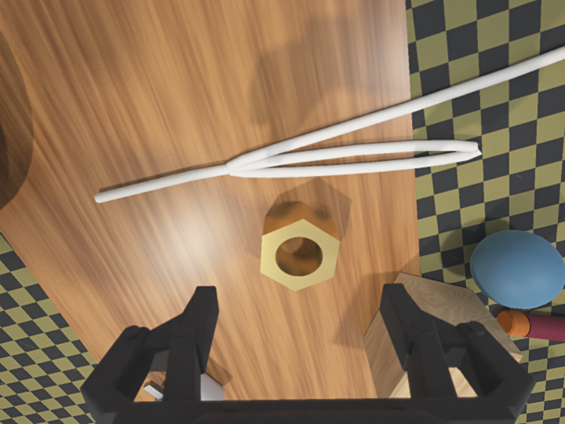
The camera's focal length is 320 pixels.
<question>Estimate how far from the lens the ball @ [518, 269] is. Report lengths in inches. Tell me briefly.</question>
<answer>The distance between the lens and the ball @ [518, 269] is 5.8 in.</answer>
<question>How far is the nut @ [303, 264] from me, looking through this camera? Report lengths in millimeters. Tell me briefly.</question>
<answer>Seen from the camera, the nut @ [303, 264] lies at a depth of 177 mm.</answer>
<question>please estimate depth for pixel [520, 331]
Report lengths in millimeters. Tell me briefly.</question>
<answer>Looking through the camera, pixel [520, 331] is about 192 mm away.</answer>
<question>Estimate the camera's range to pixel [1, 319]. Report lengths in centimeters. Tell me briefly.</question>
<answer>The camera is separated from pixel [1, 319] by 21.3 cm.</answer>
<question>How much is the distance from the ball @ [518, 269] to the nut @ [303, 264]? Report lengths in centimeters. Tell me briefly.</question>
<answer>Going straight from the ball @ [518, 269] to the nut @ [303, 264] covers 10.2 cm.</answer>
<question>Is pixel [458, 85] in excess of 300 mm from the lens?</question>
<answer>no</answer>
